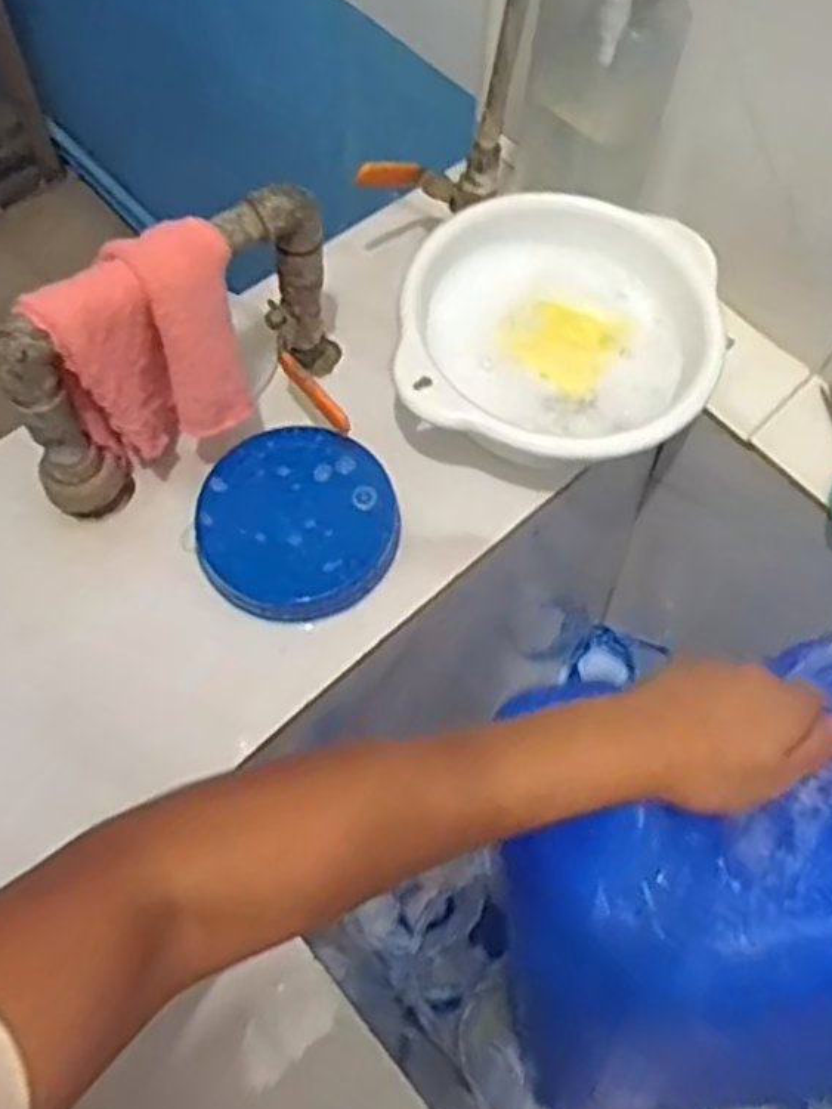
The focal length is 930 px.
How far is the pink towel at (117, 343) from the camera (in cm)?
53.0
